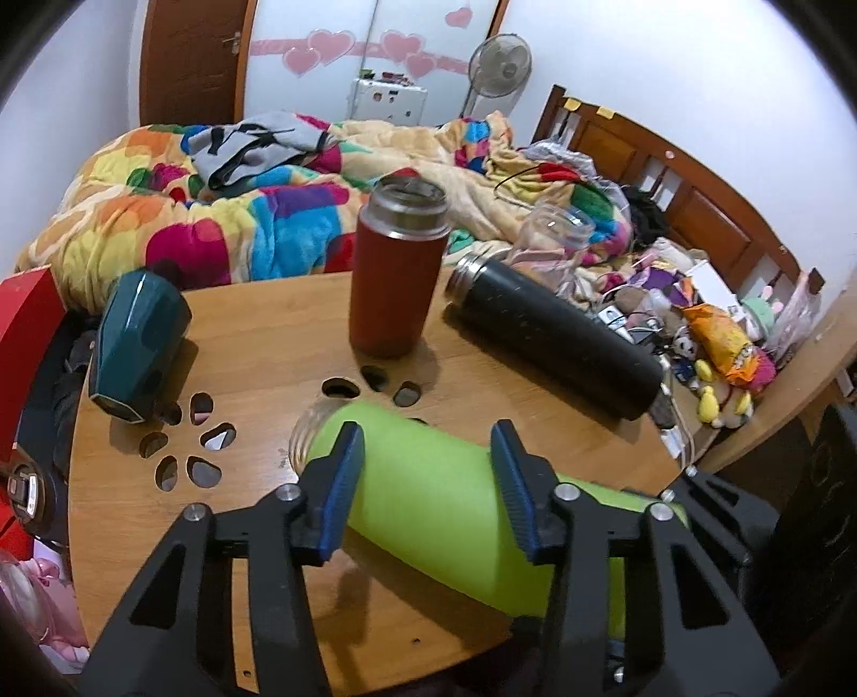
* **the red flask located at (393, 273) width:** 5.8 centimeters
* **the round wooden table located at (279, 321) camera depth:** 25.9 centimeters
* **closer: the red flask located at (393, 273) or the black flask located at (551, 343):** the red flask
